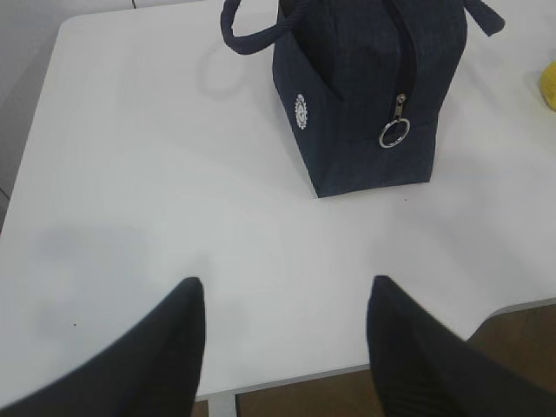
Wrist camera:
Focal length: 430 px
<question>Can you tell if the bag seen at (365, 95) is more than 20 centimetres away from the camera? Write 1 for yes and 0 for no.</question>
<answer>1</answer>
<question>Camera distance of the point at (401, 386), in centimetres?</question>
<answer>9.0 centimetres</answer>
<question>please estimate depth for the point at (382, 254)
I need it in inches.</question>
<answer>16.5 inches</answer>
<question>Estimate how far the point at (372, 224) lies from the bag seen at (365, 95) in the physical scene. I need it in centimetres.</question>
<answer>14.4 centimetres</answer>
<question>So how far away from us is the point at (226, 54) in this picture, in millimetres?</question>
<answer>612 millimetres</answer>
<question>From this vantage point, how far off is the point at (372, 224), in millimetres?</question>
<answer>440 millimetres</answer>
